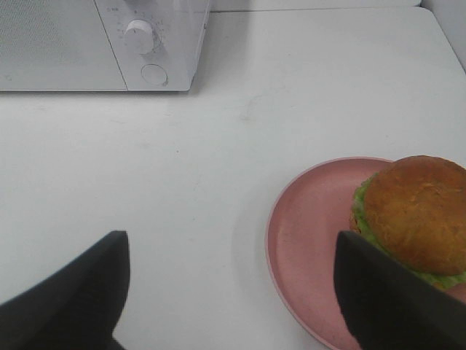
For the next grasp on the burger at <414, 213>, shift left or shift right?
right
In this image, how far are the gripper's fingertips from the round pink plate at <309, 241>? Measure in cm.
26.9 centimeters
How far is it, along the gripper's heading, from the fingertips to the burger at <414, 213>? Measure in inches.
5.4 inches
